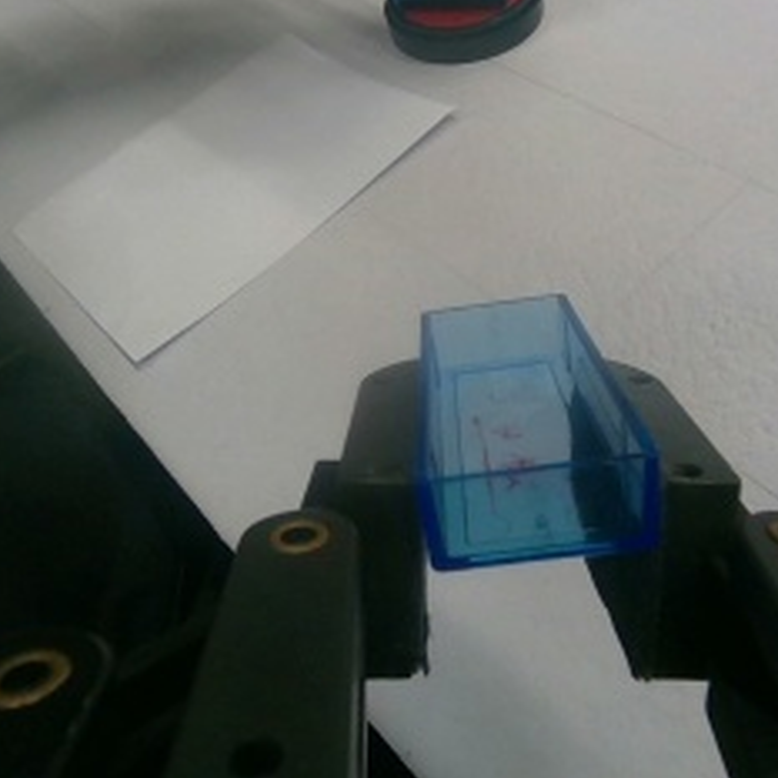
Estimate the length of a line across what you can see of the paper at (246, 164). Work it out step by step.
Actual size ~ 14.5 cm
Edge pixels: (77, 295), (360, 77)
Size in the image = sqrt((360 - 77)**2 + (295 - 77)**2) = 357 px
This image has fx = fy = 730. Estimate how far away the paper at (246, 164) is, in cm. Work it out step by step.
Depth = focal length * actual size / size in the image = 730 * 14.5 / 357 = 29.6 cm
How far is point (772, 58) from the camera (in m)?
0.275
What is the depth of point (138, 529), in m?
0.219
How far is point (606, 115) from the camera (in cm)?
27.2
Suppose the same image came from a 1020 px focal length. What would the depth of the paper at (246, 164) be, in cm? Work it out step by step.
Depth = focal length * actual size / size in the image = 1020 * 14.5 / 357 = 41.4 cm
